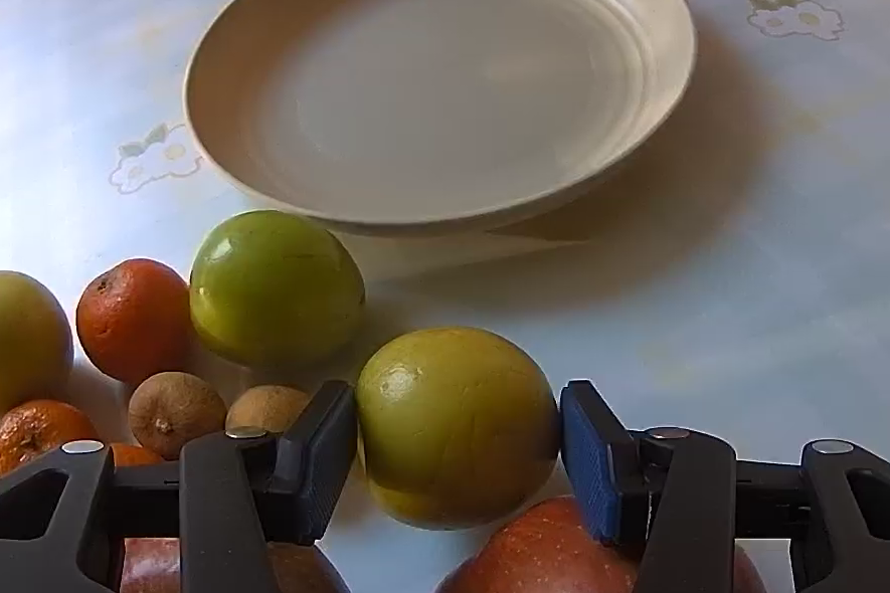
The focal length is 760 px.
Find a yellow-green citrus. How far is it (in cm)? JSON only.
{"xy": [457, 424], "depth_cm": 13.0}
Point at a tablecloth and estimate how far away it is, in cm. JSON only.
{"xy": [846, 226], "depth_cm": 22.8}
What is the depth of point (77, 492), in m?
0.08
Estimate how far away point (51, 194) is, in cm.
28.6
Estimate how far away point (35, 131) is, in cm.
31.8
